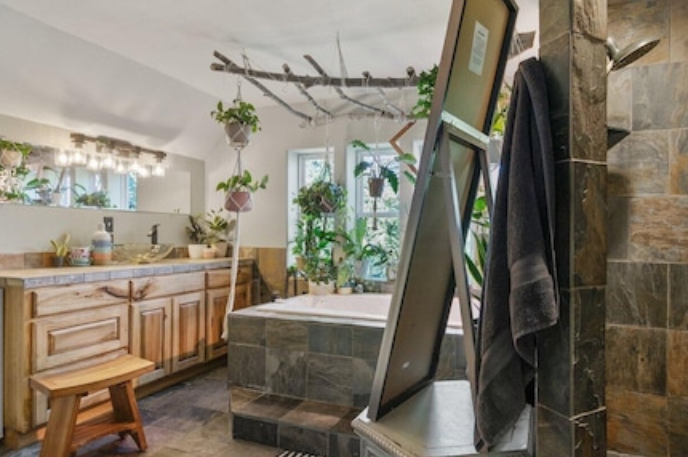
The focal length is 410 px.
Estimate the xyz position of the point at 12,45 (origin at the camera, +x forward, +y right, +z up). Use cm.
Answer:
(287, -205, 114)

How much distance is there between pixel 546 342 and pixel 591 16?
867mm

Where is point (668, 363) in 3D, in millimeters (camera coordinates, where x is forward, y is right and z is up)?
(1809, 1561, -650)

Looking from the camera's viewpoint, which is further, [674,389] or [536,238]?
[674,389]

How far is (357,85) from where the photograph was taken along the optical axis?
299 centimetres

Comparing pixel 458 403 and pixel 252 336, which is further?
pixel 252 336

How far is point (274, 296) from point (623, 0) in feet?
11.9

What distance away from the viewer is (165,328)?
3.43m

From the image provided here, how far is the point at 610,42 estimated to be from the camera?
1.45 meters

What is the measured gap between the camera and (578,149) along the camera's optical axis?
3.30 ft

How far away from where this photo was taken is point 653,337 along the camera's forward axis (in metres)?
1.84

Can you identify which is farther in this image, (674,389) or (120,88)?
(120,88)

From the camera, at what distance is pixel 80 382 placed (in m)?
2.26

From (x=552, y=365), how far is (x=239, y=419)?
2.02 m

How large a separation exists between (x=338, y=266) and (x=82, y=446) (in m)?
2.12

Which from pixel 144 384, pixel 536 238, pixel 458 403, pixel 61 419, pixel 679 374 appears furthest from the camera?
pixel 144 384

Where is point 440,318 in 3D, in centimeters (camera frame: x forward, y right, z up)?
(165, 40, -37)

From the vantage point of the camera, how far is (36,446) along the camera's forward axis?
2.63 metres

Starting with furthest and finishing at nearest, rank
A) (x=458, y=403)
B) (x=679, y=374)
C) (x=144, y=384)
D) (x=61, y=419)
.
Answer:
(x=144, y=384), (x=61, y=419), (x=679, y=374), (x=458, y=403)

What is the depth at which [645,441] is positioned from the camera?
186cm

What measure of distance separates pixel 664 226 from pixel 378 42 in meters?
2.10

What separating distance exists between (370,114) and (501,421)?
10.1 feet

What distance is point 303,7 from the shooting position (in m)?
2.47
